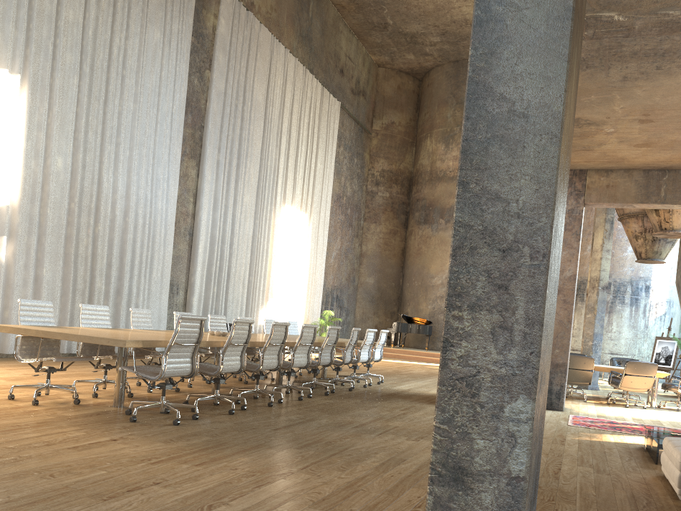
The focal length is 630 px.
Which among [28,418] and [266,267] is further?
[266,267]

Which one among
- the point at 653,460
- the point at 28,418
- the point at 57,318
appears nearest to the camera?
the point at 28,418

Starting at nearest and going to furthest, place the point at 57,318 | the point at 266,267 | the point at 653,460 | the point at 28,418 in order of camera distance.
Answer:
1. the point at 28,418
2. the point at 653,460
3. the point at 57,318
4. the point at 266,267

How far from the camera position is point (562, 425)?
808 centimetres

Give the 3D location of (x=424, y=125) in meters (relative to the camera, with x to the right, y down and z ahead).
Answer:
(3.43, -5.21, 26.29)

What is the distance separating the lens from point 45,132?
1089cm

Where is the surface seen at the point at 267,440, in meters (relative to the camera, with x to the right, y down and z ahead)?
(-0.64, 1.60, 5.34)

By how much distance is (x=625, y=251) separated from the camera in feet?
72.6

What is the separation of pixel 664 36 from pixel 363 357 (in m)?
6.76

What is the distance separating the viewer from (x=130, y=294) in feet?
41.9

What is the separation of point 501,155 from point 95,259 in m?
10.4

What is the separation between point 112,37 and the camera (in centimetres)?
1226

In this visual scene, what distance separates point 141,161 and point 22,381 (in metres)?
6.37

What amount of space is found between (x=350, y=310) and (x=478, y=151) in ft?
73.3

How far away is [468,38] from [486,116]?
72.2 feet

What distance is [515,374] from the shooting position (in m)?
2.76

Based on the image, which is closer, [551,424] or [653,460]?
[653,460]

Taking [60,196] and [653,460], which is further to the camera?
[60,196]

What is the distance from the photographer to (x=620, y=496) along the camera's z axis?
14.5 ft

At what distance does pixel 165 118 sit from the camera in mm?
13692

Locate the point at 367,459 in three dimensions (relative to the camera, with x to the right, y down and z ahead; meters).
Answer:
(0.22, 1.64, 4.94)

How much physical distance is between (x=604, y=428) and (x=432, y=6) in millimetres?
16931

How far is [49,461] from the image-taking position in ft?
13.2
